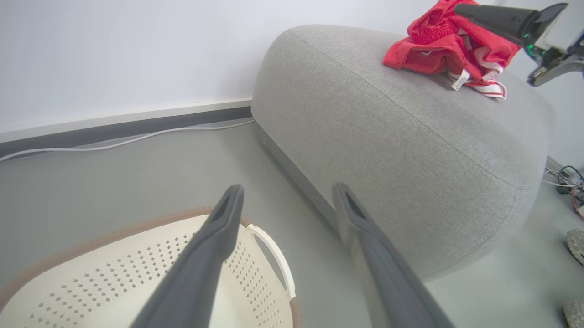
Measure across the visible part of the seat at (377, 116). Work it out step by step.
True span ≈ 54.8 cm
Edge pixels: (270, 46), (527, 216)
Span in pixels = √((527 − 270)² + (216 − 46)²) = 308 px
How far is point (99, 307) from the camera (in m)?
0.32
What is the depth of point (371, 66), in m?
0.38
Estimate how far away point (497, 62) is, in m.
0.36
